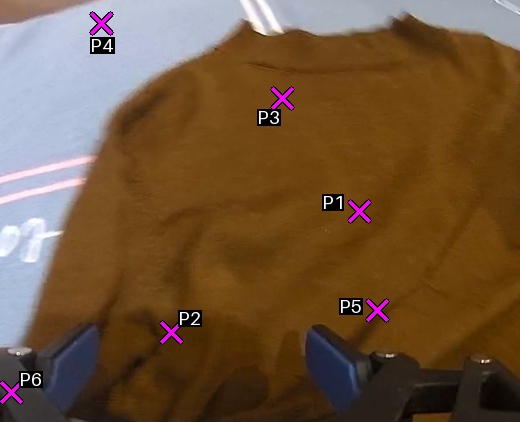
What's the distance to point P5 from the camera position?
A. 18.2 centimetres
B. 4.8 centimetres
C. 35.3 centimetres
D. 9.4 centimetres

A. 18.2 centimetres

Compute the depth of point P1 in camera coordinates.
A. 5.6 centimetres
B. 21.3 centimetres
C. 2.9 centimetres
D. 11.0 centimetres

B. 21.3 centimetres

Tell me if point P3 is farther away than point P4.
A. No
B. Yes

A. No

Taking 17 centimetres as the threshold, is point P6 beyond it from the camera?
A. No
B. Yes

A. No

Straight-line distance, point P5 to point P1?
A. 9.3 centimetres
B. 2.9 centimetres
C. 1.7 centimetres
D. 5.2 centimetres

D. 5.2 centimetres

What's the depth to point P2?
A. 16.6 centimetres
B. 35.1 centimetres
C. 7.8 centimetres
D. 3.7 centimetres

A. 16.6 centimetres

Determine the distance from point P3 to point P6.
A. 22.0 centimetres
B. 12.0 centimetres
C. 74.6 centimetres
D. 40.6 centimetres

A. 22.0 centimetres

